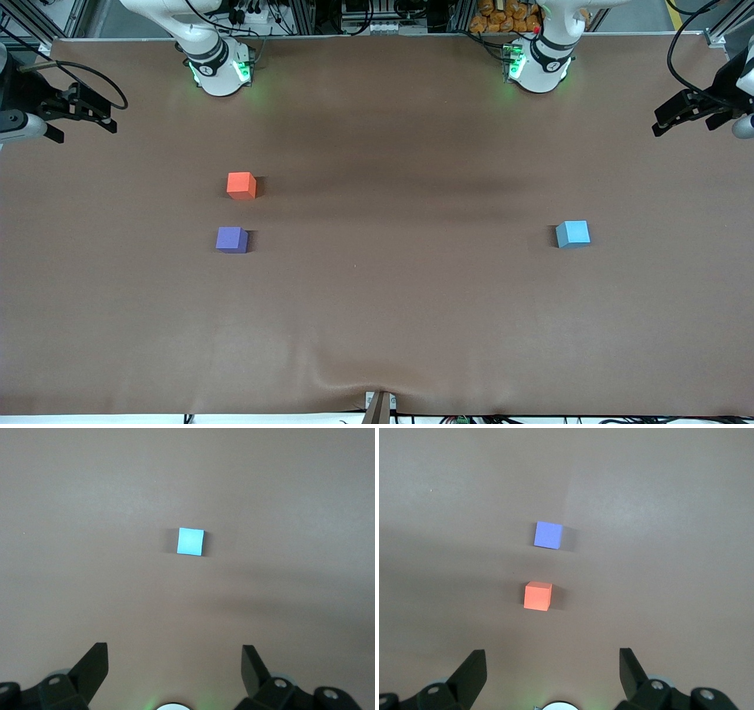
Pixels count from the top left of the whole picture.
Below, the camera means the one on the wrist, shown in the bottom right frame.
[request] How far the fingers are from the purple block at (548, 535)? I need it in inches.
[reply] approx 16.7 inches
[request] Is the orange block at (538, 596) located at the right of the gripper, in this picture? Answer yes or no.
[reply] no
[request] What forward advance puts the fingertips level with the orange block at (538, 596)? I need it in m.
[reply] Roughly 0.424 meters.
